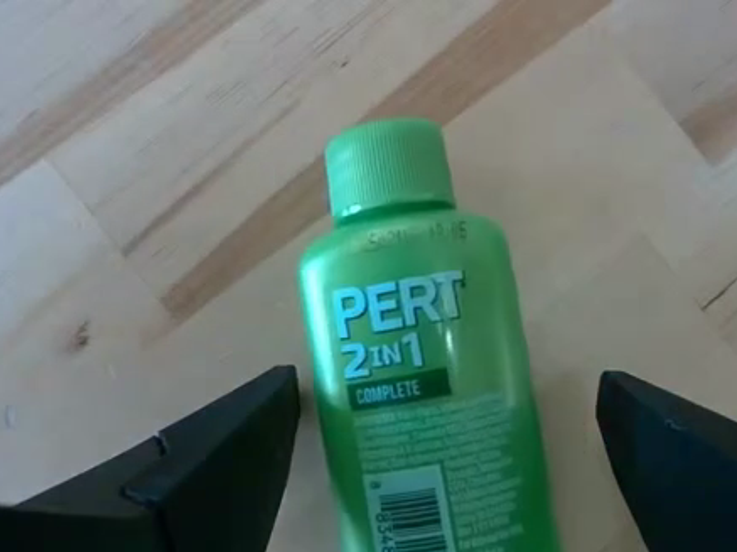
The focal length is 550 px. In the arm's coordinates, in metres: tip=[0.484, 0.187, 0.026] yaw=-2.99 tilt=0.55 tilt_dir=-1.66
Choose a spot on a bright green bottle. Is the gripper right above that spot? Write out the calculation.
Bright green bottle: at (412, 389)
Where the gripper would land: (448, 404)
Error right in the picture ≈ -0.012 m
Error up in the picture ≈ 0.002 m
Picture right, in the arm's axes = (cos(yaw), sin(yaw)) = (cos(-2.99), sin(-2.99)) = (-0.989, -0.151)
Picture up, in the arm's axes = (-sin(yaw), cos(yaw)) = (0.151, -0.989)
Move = error right × picture right + error up × picture up = -0.012 × (-0.989, -0.151) + 0.002 × (0.151, -0.989) = (0.012, 0.000) m
Target = tip + move = (0.484, 0.187) + (0.012, 0.000) = (0.496, 0.187) m
Distance to move = √(0.012² + 0.000²) = 0.012 m
Lined up (within 0.02 m)? 0.012 < 0.02, so yes
